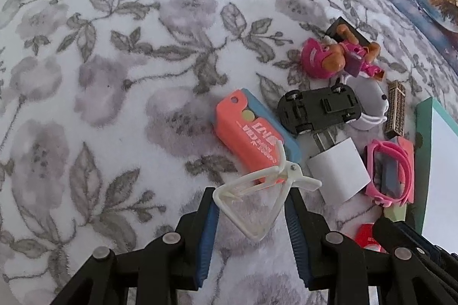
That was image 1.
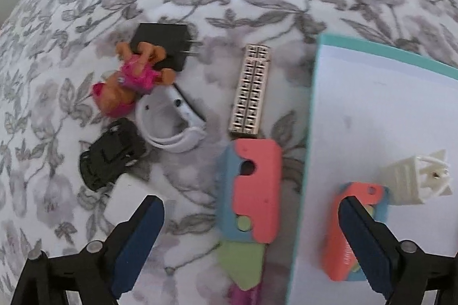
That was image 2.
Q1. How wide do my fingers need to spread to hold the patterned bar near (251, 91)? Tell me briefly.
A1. roughly 23 millimetres

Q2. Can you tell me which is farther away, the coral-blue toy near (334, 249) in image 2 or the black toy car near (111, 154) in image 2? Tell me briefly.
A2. Probably the black toy car.

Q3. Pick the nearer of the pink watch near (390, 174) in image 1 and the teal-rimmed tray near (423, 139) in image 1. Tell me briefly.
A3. Should be the pink watch.

